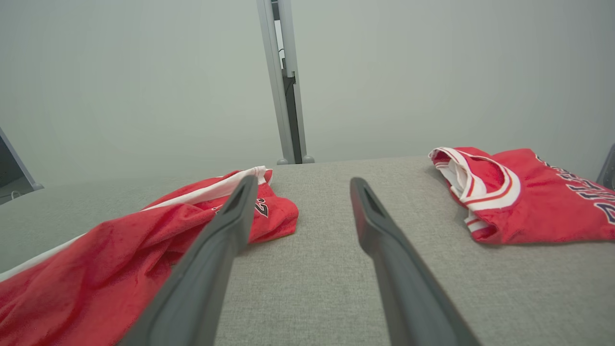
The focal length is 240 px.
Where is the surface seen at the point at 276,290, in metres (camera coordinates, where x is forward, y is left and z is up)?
(0.203, 0.026, -0.104)

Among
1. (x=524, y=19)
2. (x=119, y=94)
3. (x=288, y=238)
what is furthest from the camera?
(x=119, y=94)

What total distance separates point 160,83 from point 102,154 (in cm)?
37.6

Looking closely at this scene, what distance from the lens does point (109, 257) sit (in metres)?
0.187

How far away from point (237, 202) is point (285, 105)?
0.647 meters

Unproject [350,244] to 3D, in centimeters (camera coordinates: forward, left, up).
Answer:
(24.0, -4.4, -7.6)

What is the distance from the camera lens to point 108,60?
668 millimetres

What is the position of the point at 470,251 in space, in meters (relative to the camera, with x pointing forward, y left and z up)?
(0.221, -0.155, -0.077)

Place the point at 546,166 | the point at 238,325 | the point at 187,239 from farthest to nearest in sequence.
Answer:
the point at 546,166
the point at 187,239
the point at 238,325

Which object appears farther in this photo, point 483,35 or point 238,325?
point 483,35

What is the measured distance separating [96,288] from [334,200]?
0.826 ft

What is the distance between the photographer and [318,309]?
186 millimetres

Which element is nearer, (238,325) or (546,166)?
(238,325)

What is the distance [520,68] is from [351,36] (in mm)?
456

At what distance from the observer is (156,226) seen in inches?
8.20

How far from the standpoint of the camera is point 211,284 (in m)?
0.062

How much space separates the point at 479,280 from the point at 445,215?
85mm

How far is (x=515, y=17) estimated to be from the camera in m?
0.551

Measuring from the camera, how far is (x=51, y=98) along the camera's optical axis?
731 mm

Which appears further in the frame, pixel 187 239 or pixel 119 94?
pixel 119 94

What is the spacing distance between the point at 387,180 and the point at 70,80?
97.7 cm

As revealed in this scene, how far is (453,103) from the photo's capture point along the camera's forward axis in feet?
2.156

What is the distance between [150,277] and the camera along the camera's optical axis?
20.3cm
